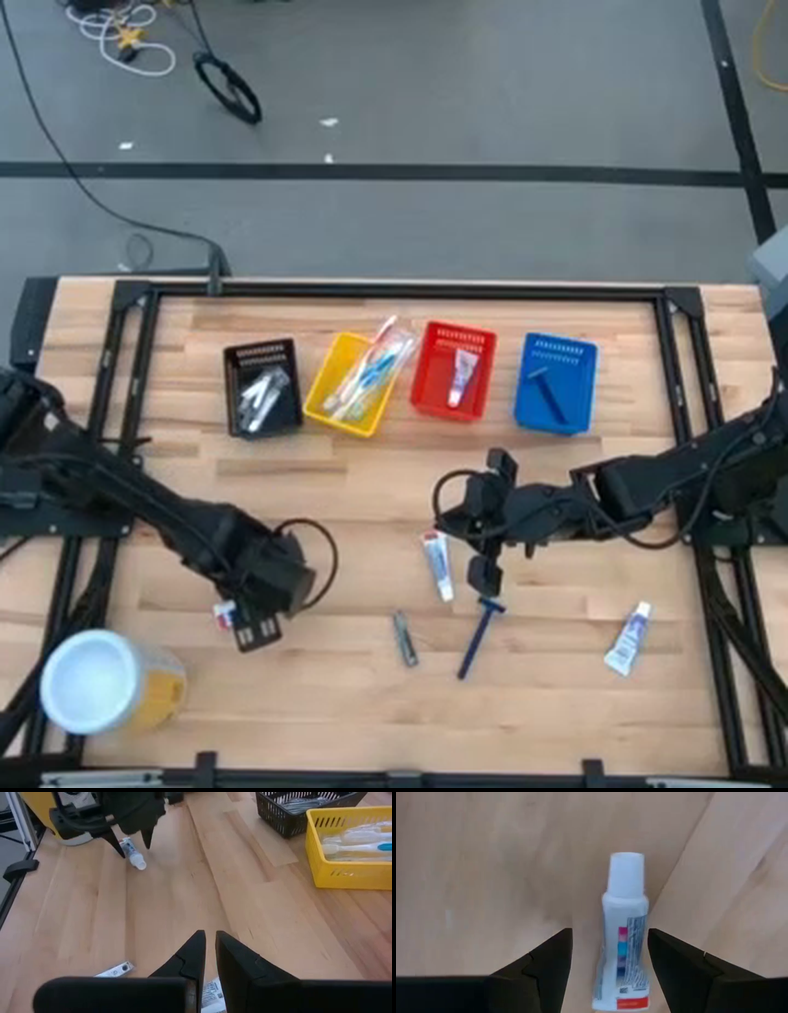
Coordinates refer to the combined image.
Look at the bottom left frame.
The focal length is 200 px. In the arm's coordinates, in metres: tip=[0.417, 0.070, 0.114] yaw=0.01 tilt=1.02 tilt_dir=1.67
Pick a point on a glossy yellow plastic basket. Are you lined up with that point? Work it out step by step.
Glossy yellow plastic basket: at (349, 868)
Where the gripper would land if lowered vertically: (221, 993)
Gap right in the picture ≈ 0.156 m
Gap up in the picture ≈ 0.117 m
Picture right, in the arm's axes = (cos(yaw), sin(yaw)) = (cos(0.01), sin(0.01)) = (1.000, 0.010)
Picture up, in the arm's axes = (-sin(yaw), cos(yaw)) = (-0.010, 1.000)
Move = gap right · picture right + gap up · picture up = 0.156 · (1.000, 0.010) + 0.117 · (-0.010, 1.000) = (0.155, 0.119) m
New position = tip + move = (0.417, 0.070) + (0.155, 0.119) = (0.572, 0.189) m
Distance to move = √(0.155² + 0.119²) = 0.195 m
Lined up (within 0.02 m)? 0.195 ≥ 0.02, so no
